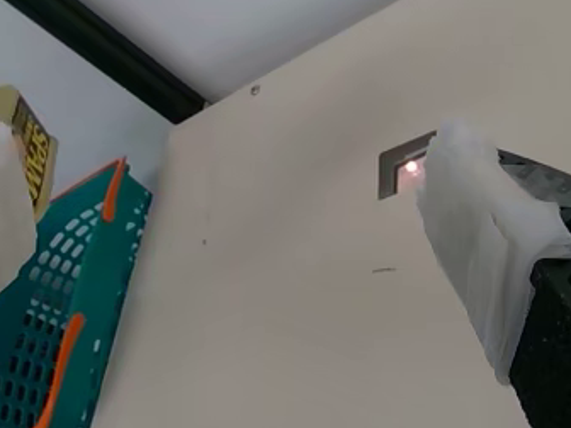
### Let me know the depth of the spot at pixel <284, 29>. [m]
0.824

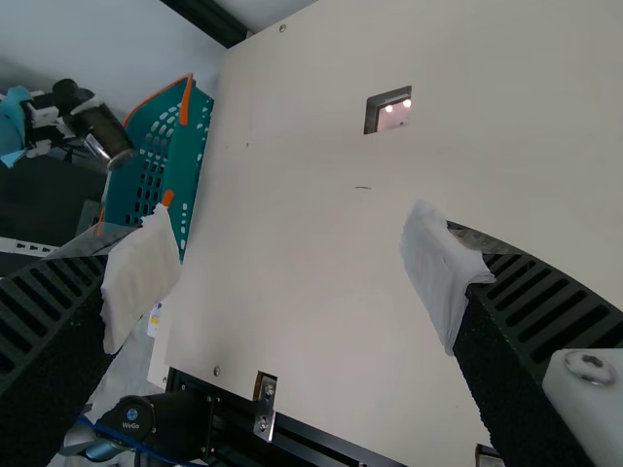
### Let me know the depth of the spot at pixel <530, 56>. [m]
0.365

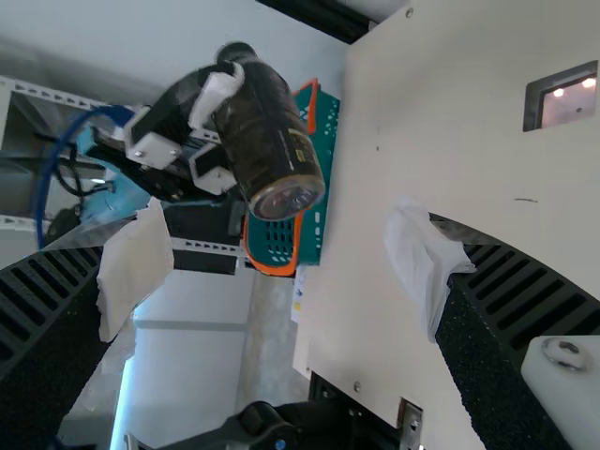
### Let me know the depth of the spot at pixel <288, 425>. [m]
0.498

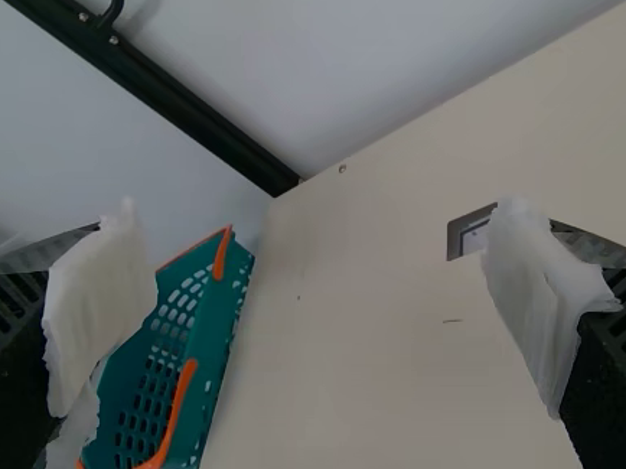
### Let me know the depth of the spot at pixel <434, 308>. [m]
0.556

